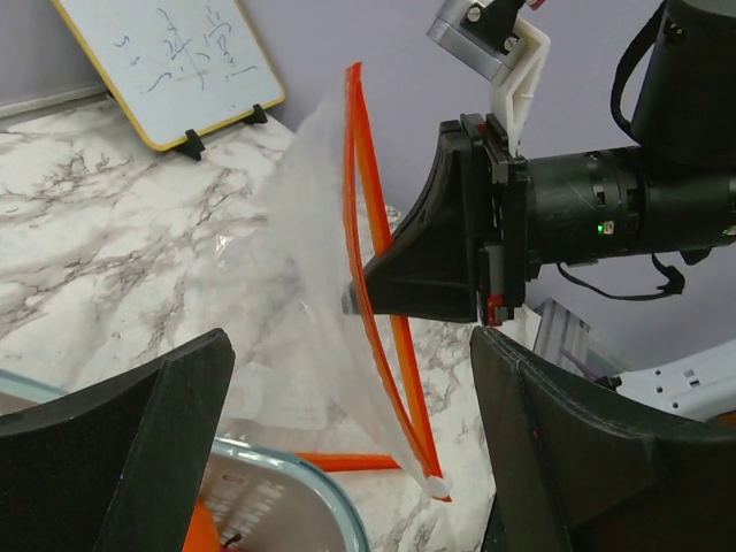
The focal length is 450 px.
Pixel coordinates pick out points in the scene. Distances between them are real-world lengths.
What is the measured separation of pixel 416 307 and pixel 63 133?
532 millimetres

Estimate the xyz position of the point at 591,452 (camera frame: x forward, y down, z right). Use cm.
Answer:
(7.1, 2.7, 3.5)

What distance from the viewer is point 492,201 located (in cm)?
21.7

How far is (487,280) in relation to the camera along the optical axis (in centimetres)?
22.6

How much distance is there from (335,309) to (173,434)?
17.4cm

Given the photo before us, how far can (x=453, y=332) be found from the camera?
0.63 metres

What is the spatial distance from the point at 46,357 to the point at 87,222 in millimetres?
165

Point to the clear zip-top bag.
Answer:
(305,265)

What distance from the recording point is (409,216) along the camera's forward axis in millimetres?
257

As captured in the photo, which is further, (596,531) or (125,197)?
(125,197)

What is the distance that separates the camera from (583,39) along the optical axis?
55.4cm

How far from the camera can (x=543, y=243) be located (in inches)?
8.63

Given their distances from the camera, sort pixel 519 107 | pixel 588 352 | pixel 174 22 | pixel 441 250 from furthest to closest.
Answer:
pixel 588 352
pixel 174 22
pixel 441 250
pixel 519 107

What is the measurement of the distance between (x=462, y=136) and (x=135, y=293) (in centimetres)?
38.8

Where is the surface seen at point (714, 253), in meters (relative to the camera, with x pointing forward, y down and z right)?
(0.618, -0.040, 0.475)

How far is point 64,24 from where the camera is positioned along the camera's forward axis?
0.54 metres

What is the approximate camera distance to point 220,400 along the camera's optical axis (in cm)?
13.5

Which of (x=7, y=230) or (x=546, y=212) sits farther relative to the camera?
(x=7, y=230)
